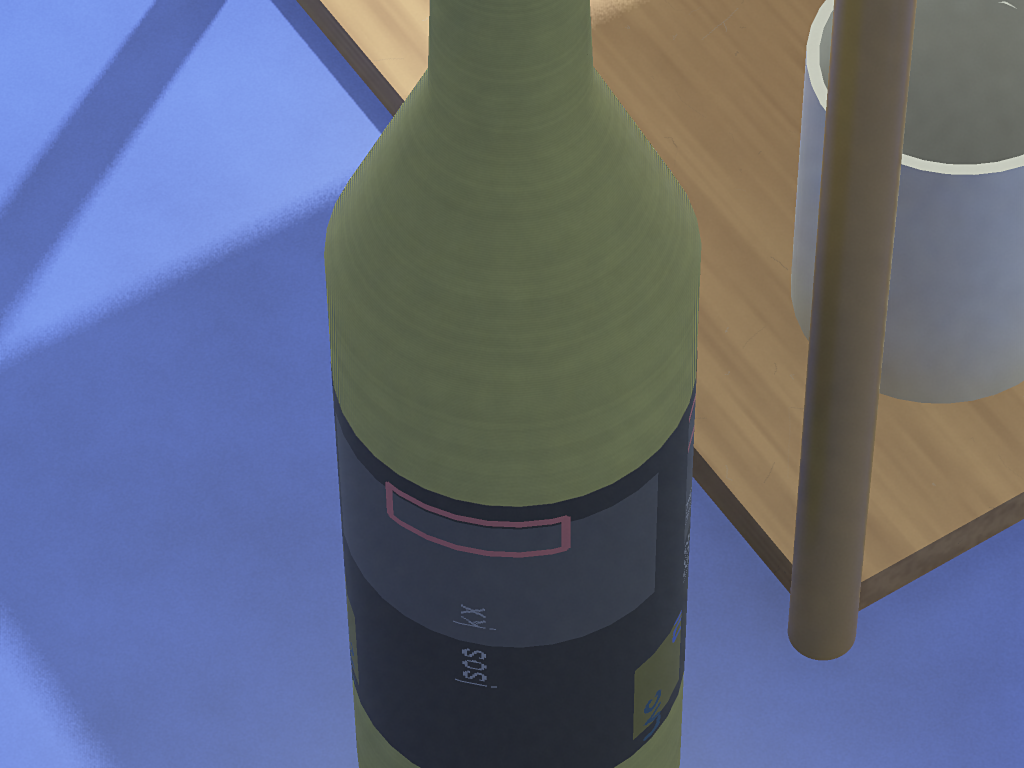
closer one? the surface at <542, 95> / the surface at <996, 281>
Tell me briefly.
I'd say the surface at <542, 95>.

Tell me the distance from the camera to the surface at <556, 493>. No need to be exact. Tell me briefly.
About 907 mm from the camera.

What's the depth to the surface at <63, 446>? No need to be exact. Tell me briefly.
1104 mm, roughly.

